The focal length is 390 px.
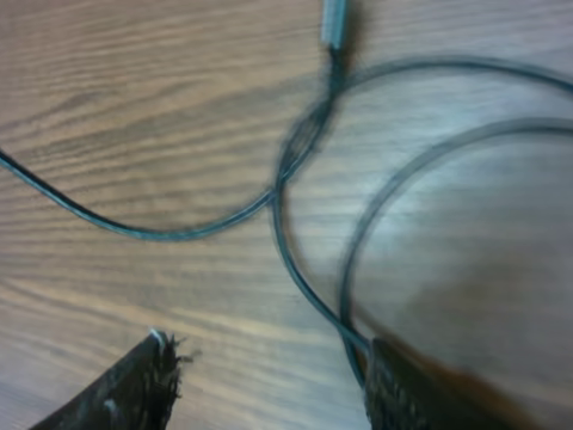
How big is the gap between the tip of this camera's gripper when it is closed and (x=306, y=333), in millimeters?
85

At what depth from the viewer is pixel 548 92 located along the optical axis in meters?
0.141

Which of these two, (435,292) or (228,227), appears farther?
(228,227)

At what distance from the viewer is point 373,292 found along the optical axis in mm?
165

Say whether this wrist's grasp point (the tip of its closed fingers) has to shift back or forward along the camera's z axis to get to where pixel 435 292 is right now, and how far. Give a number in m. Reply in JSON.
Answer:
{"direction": "forward", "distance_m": 0.061}

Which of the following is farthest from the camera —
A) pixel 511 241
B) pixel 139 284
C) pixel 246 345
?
pixel 139 284

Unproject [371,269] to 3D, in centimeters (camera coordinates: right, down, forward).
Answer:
(3.6, 2.3, 16.5)

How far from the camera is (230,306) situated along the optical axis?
0.191 meters

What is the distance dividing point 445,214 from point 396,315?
0.151ft

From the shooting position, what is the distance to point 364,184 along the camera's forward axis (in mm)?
166

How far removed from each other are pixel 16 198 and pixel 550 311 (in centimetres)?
30.4

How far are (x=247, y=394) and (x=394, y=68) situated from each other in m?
0.164

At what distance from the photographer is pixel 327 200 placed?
0.172 m

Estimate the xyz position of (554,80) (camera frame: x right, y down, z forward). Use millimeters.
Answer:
(96, -48, 140)

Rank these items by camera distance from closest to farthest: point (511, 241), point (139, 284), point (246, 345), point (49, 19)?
point (511, 241)
point (246, 345)
point (139, 284)
point (49, 19)

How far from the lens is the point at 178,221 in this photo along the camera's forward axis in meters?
0.203

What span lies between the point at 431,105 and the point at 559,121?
0.044m

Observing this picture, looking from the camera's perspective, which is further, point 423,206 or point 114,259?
point 114,259

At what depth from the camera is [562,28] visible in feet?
0.457

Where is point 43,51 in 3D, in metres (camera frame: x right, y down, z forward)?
(-0.157, -0.106, 0.244)

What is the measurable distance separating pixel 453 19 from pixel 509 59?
0.027 metres

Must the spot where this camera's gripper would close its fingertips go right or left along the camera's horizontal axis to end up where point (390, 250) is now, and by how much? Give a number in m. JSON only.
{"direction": "right", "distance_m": 0.046}

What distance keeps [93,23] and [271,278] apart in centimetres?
18.6

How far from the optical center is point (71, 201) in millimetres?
234

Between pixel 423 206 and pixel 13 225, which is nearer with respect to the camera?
pixel 423 206

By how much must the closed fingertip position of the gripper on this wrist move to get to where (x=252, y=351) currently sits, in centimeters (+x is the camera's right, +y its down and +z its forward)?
(-1.4, 3.2, 9.2)

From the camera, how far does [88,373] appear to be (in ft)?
0.751
